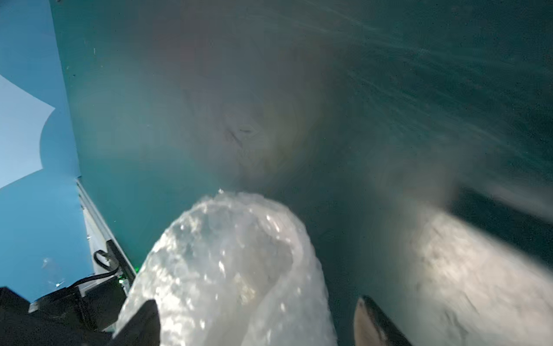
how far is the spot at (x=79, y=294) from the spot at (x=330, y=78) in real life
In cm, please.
49
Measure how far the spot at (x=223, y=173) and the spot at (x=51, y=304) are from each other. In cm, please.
39
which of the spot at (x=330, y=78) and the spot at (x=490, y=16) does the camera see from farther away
spot at (x=330, y=78)
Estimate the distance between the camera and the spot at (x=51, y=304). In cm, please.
40
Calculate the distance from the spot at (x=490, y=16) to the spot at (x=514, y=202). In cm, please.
5
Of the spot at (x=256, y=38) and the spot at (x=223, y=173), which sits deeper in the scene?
spot at (x=223, y=173)
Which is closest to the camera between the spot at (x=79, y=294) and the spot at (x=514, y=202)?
spot at (x=514, y=202)
